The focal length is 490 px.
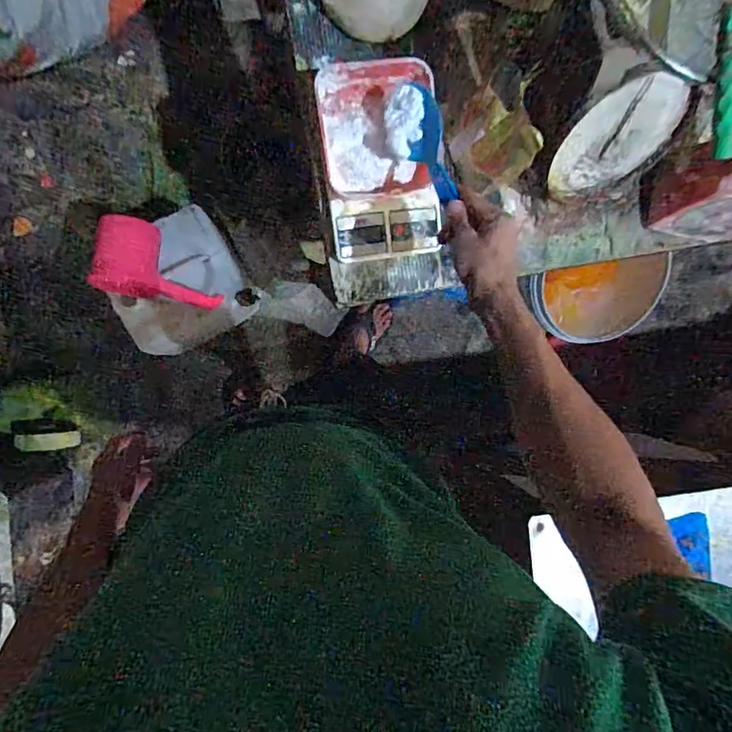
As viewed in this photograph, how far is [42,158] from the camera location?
1.27 meters

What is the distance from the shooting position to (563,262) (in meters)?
0.77

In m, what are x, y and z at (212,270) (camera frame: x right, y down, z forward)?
(-0.326, -0.200, 1.040)

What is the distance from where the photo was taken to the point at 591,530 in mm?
390

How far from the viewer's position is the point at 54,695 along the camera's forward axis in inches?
17.41

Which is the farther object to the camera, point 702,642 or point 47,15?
point 47,15

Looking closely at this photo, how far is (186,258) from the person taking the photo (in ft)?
3.36

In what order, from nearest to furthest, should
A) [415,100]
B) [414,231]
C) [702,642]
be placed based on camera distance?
[702,642]
[415,100]
[414,231]

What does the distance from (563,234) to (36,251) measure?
1.31 meters

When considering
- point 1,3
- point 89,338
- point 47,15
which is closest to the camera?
point 1,3

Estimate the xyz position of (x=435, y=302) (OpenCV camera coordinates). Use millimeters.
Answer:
(100, -92, 731)

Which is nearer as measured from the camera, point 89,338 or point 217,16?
point 217,16

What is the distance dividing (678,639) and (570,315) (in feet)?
3.37

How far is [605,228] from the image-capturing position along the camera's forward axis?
0.75m

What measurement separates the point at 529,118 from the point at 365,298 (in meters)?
0.30

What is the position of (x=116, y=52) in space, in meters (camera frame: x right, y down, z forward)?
(-0.615, -0.767, 1.227)

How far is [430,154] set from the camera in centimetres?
60.6

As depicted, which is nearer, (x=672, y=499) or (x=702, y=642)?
(x=702, y=642)

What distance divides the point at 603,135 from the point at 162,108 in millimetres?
1126

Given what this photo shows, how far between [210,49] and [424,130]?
3.074 feet

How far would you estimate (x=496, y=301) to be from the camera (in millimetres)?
481

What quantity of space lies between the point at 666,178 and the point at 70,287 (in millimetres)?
1429

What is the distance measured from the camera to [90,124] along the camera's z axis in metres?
1.28
